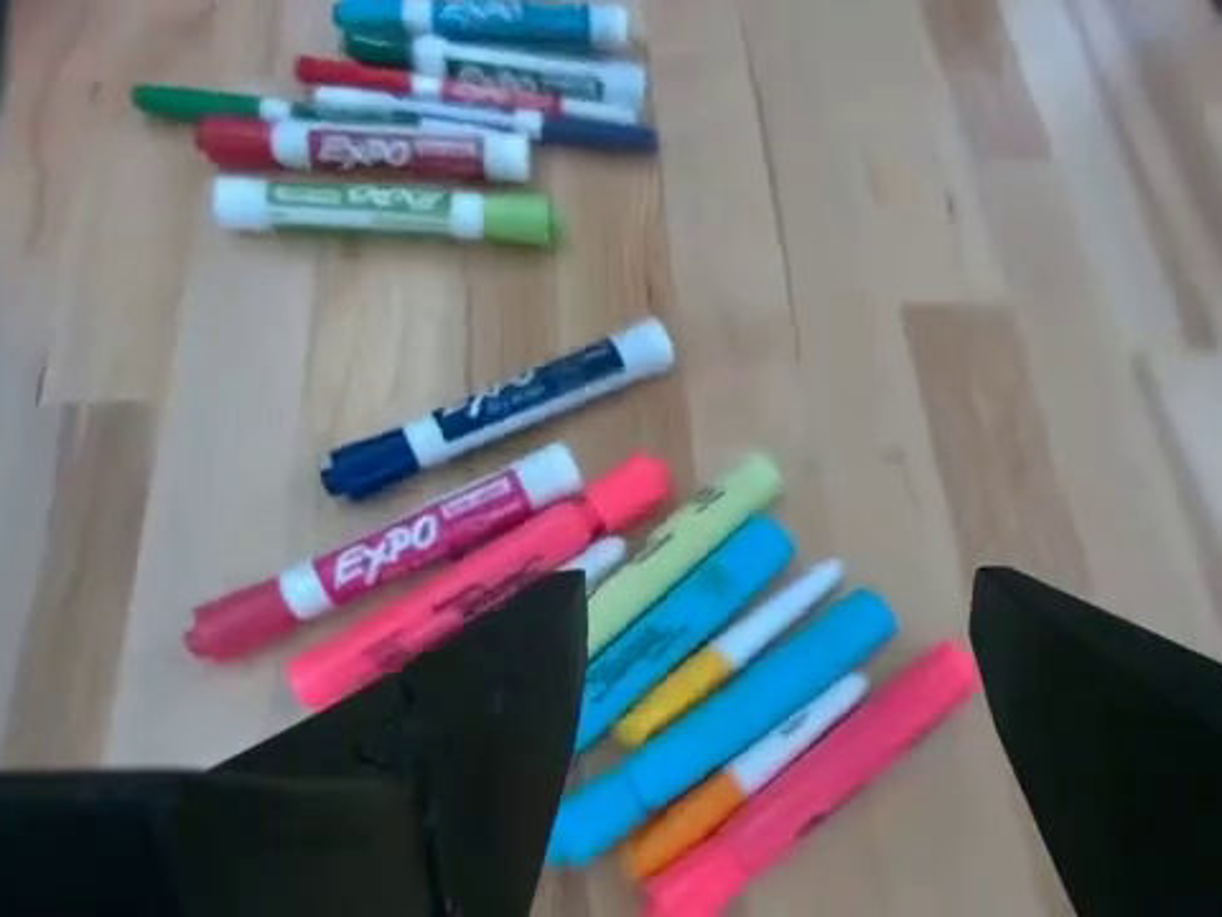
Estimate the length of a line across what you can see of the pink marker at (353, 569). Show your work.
Actual span ≈ 12.0 cm
Edges: (188, 646), (576, 467)
Span in the image = √((576 - 188)² + (646 - 467)²) = 427 px
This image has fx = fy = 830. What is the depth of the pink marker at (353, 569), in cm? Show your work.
Distance = focal length × actual span / span in the image = 830 × 12.0 / 427 = 23.3 cm
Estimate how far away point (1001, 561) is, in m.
0.286
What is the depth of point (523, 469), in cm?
26.0
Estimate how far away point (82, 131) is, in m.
0.310
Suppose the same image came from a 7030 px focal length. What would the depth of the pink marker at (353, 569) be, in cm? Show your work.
Distance = focal length × actual span / span in the image = 7030 × 12.0 / 427 = 197.6 cm
